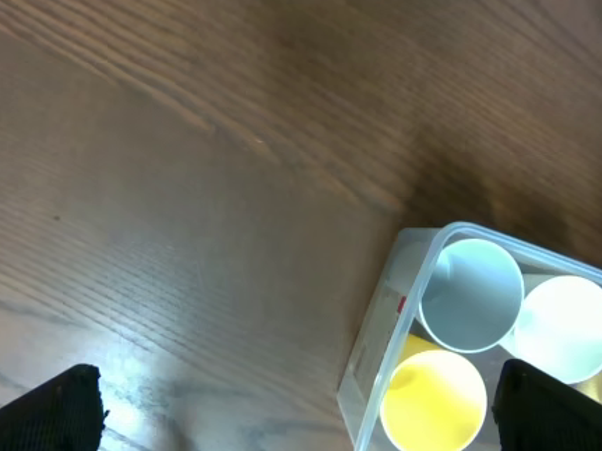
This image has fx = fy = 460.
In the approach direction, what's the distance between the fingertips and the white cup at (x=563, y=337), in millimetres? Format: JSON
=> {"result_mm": 184}
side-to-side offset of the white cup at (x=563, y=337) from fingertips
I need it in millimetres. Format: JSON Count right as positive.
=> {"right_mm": 195}
